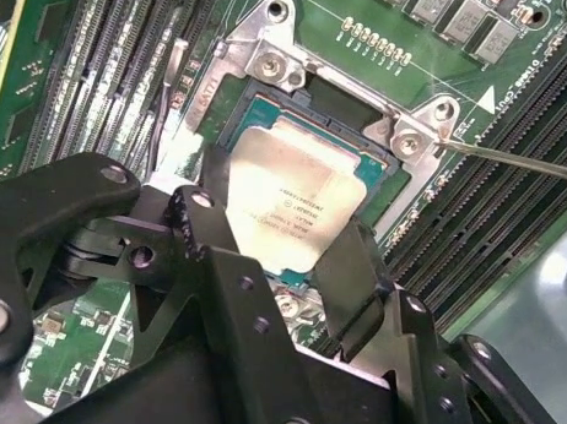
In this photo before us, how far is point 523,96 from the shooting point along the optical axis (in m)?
0.148

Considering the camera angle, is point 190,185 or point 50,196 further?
point 190,185

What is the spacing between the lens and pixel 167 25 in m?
0.133

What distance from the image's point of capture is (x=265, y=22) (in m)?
0.134

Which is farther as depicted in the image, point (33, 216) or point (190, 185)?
point (190, 185)

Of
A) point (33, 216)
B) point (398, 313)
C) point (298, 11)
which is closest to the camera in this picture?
point (33, 216)

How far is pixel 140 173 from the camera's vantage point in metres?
0.153

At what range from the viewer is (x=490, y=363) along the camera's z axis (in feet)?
0.364

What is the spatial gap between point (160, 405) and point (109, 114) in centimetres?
10.4

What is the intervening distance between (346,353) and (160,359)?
0.065 meters

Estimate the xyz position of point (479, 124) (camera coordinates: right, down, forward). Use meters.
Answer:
(0.059, -0.026, 0.151)

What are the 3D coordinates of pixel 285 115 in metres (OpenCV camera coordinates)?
(0.000, -0.028, 0.141)

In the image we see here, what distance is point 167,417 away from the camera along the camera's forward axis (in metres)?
0.061

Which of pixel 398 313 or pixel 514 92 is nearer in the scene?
pixel 398 313

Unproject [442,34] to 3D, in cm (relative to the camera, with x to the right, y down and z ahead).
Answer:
(4.3, -4.8, 13.6)

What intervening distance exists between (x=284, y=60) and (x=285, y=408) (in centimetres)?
9.8

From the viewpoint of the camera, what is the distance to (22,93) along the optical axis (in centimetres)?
12.1

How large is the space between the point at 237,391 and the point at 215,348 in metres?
0.011

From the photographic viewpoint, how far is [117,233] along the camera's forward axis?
0.324ft

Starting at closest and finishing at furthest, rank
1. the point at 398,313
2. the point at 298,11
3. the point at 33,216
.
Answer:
the point at 33,216 < the point at 398,313 < the point at 298,11

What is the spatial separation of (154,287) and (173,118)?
60 millimetres

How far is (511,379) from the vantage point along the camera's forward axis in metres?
0.108

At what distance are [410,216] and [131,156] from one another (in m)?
0.092
